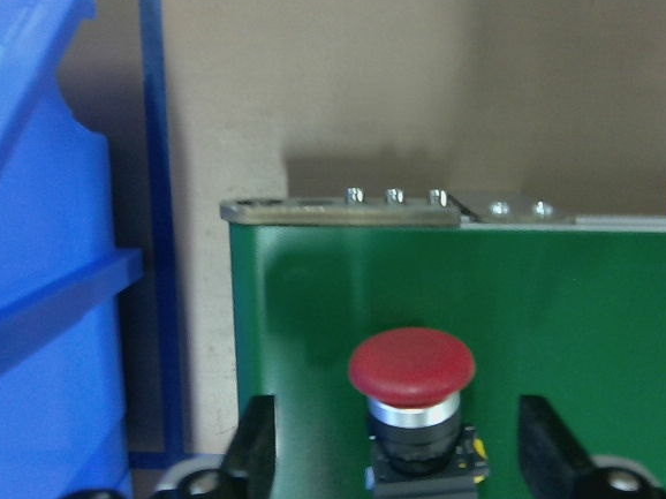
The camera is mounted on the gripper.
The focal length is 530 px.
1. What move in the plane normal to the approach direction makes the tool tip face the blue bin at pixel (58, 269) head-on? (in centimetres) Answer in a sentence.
The sideways and vertical offset from the gripper's axis to the blue bin at pixel (58, 269) is 12 centimeters to the left and 4 centimeters up.
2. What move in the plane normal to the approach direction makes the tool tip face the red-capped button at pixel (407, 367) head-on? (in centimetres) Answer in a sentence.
The sideways and vertical offset from the gripper's axis to the red-capped button at pixel (407, 367) is 0 centimeters to the right and 1 centimeter up.
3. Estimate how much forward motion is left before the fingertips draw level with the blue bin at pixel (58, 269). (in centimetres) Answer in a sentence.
To be level with the blue bin at pixel (58, 269), the gripper must still advance 4 centimeters.
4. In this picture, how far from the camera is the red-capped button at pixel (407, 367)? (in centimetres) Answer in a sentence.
The distance from the camera to the red-capped button at pixel (407, 367) is 17 centimeters.
